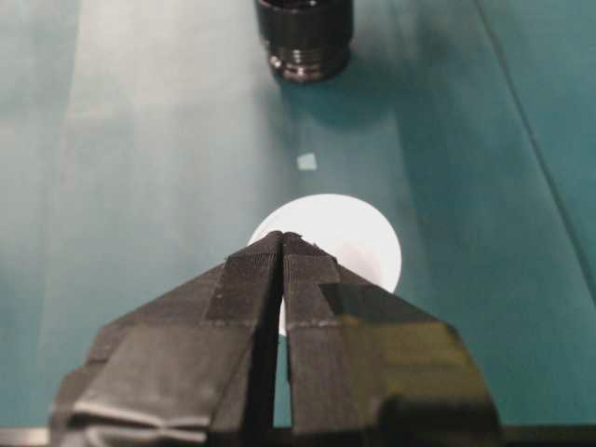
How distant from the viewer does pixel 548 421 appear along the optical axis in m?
0.294

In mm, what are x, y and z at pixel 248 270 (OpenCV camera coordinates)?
(-10, 3, 94)

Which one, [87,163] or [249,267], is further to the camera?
[87,163]

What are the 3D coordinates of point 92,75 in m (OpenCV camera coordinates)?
(-0.180, -0.146, 0.479)

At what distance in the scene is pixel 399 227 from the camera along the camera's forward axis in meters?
0.363

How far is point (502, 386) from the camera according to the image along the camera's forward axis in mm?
306

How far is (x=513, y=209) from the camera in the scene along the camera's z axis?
35.8cm

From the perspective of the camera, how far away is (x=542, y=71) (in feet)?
1.346

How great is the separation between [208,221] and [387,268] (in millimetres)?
130

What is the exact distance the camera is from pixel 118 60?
484mm

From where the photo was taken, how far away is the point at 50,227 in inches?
15.92

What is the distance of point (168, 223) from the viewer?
391 mm

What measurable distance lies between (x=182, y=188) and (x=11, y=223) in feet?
0.416

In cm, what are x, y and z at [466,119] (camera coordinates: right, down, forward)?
(10.7, -9.0, 39.8)

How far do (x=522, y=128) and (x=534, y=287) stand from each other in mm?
118

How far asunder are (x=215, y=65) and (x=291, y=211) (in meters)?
0.166

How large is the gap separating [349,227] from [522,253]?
0.339 ft

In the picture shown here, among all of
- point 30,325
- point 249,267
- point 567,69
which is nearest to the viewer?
point 249,267

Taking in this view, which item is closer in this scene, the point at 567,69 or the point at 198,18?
the point at 567,69

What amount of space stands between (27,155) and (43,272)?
0.367 ft

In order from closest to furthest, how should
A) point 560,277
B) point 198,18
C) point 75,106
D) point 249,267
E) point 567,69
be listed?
point 249,267, point 560,277, point 567,69, point 75,106, point 198,18

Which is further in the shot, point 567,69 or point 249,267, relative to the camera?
point 567,69

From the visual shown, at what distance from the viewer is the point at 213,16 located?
49.5cm
